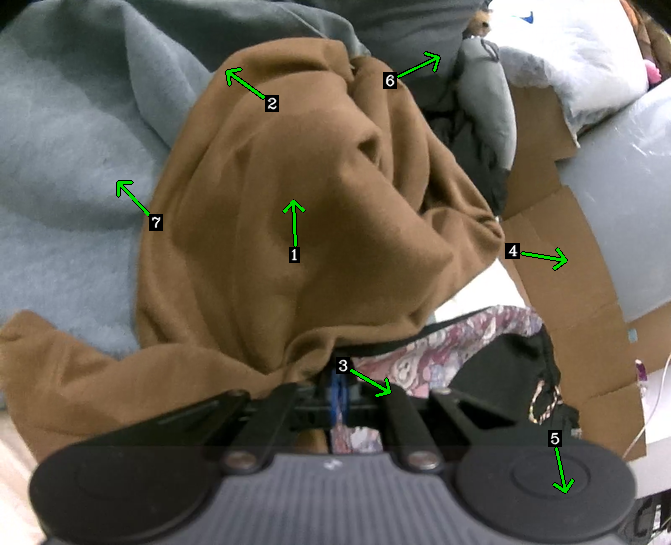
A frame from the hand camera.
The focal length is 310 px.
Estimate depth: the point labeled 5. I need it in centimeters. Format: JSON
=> {"value_cm": 3.7}
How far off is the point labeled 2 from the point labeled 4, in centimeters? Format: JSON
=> {"value_cm": 73.1}
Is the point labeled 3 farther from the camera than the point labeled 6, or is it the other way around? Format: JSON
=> {"value": "point labeled 6"}
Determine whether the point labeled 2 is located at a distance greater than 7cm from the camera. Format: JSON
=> {"value": true}
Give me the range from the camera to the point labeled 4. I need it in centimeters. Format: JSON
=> {"value_cm": 56.1}
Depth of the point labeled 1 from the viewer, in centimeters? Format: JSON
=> {"value_cm": 10.9}
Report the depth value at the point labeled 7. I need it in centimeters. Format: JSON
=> {"value_cm": 11.5}
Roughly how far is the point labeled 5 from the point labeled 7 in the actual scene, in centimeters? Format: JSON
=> {"value_cm": 18.6}
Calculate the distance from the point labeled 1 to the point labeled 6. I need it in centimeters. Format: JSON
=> {"value_cm": 42.0}
